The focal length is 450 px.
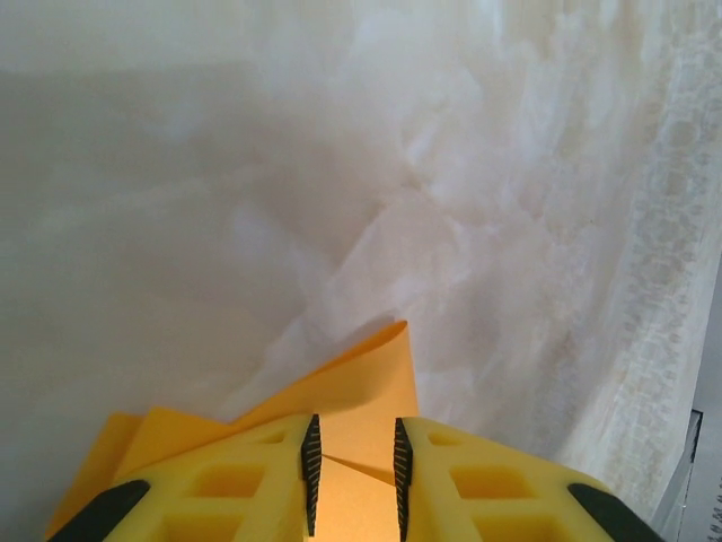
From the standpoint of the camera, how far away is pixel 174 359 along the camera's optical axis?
7.2 centimetres

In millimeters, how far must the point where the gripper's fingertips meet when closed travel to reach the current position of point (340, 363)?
16

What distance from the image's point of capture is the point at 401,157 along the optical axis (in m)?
0.100

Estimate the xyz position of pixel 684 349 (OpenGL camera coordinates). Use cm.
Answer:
(31.0, -7.0, -41.1)

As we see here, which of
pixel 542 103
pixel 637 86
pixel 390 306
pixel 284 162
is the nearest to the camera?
pixel 284 162

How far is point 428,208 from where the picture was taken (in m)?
0.110

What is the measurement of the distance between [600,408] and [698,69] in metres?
0.207

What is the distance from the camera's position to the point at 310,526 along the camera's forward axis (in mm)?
93

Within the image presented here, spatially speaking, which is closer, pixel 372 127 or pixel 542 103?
pixel 372 127

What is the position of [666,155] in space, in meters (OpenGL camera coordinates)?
(0.175, 0.067, -0.246)

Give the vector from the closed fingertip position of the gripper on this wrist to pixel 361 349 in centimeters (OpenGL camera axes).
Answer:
(0.1, 1.7, -0.9)

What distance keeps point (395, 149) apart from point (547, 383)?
13.8 cm

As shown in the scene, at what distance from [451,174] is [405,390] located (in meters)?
0.057

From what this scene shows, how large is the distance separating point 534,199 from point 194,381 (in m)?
0.121

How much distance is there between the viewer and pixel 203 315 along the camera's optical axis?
0.075 m

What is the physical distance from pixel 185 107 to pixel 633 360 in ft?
1.024

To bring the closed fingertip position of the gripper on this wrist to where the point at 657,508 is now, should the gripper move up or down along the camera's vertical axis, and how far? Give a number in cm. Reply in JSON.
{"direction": "down", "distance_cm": 22.6}

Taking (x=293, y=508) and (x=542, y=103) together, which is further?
(x=542, y=103)

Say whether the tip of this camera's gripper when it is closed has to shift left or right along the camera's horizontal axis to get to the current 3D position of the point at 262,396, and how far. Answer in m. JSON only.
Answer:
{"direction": "left", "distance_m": 0.019}

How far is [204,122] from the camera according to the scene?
6.8 cm

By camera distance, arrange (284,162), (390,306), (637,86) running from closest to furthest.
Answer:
1. (284,162)
2. (390,306)
3. (637,86)

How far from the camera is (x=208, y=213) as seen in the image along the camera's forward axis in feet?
0.235

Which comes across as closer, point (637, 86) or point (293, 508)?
point (293, 508)

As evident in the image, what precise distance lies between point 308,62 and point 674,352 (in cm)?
42.6

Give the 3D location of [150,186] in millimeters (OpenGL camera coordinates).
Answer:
(-30, 13, -65)

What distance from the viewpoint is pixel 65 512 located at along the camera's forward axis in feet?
0.214

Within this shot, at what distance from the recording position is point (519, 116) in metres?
0.131
